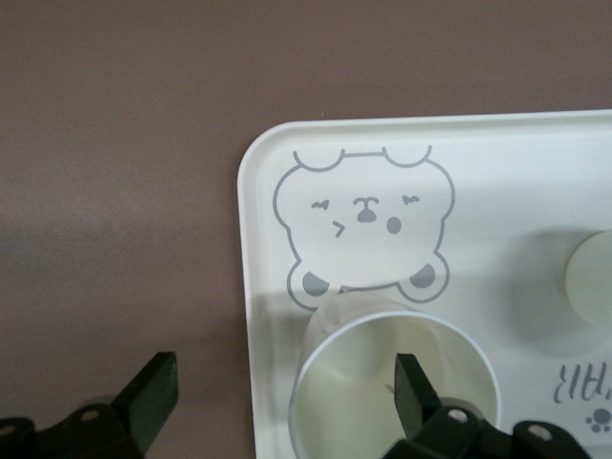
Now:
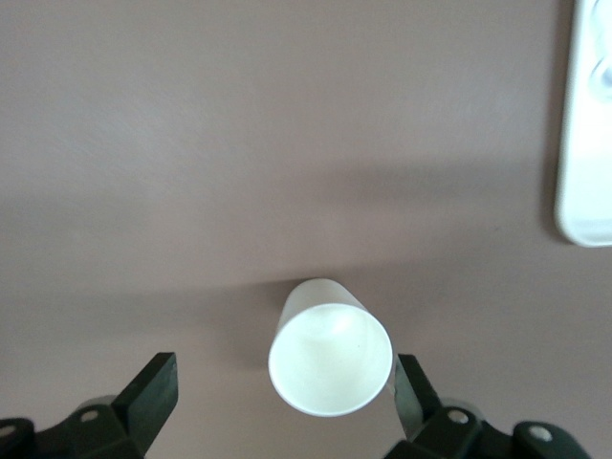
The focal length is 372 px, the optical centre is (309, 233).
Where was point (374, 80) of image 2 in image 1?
out of view
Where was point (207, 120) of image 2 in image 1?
out of view
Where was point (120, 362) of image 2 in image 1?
out of view
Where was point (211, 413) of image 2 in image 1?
out of view
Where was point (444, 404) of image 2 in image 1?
on the gripper
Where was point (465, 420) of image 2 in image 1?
on the gripper
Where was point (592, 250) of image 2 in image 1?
out of view
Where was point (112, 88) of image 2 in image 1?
out of view
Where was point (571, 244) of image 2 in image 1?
out of view
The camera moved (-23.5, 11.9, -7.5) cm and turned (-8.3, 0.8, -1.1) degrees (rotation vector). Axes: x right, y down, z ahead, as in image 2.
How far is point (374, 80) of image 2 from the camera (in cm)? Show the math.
Match in image 1: out of view, so can't triangulate
Depth by eye: about 28.0 cm
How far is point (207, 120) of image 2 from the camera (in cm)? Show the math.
Match in image 1: out of view, so can't triangulate
Depth by eye: about 27.8 cm
